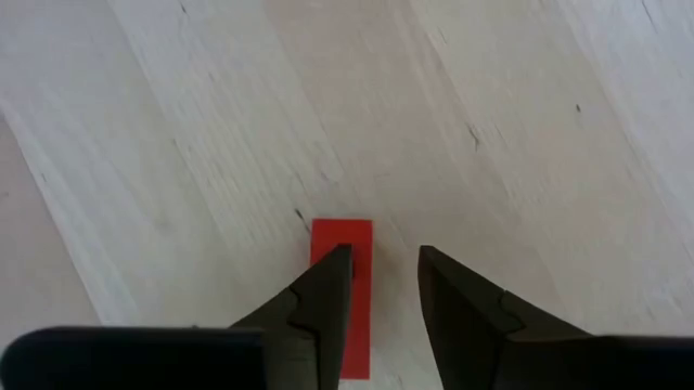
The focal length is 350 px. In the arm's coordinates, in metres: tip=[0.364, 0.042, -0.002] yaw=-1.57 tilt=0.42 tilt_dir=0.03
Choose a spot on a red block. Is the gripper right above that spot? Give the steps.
Red block: pixel (333, 232)
Where the gripper would land: (381, 257)
Offset right in the image ≈ -0.015 m
Offset up in the image ≈ 0.009 m
Image right, in the arm's axes = (cos(yaw), sin(yaw)) = (cos(-1.57), sin(-1.57)) = (0.001, -1.000)
Image up, in the arm's axes = (-sin(yaw), cos(yaw)) = (1.000, 0.001)
Move = offset right × image right + offset up × image up = -0.015 × (0.001, -1.000) + 0.009 × (1.000, 0.001) = (0.009, 0.015) m
Target = tip + move = (0.364, 0.042) + (0.009, 0.015) = (0.373, 0.057) m
Length of the move = √(0.009² + 0.015²) = 0.017 m
Lined up (within 0.02 m)? 0.017 < 0.02, so yes
